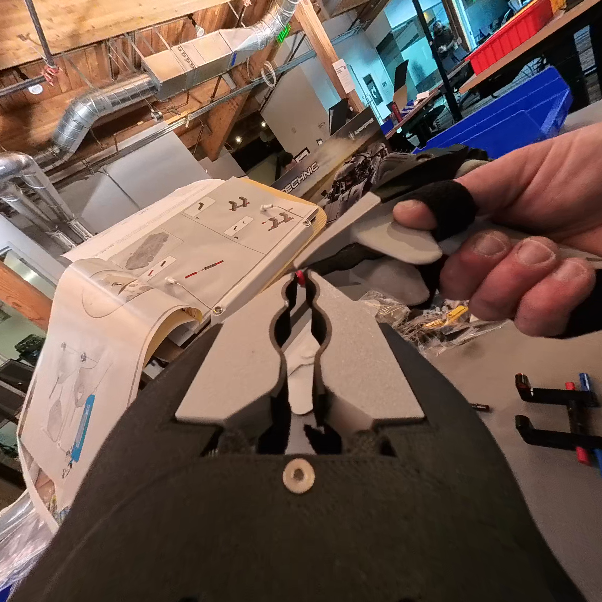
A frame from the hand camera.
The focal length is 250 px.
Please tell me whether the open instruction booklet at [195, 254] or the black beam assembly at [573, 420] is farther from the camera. The open instruction booklet is the more distant one.
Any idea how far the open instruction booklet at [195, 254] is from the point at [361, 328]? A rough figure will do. 33 cm
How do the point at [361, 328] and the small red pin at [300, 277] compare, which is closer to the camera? The closer one is the point at [361, 328].
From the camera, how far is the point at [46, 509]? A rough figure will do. The camera is 25 cm from the point at [46, 509].
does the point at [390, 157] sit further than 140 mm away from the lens Yes.
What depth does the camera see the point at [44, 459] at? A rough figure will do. Estimated at 27 cm.
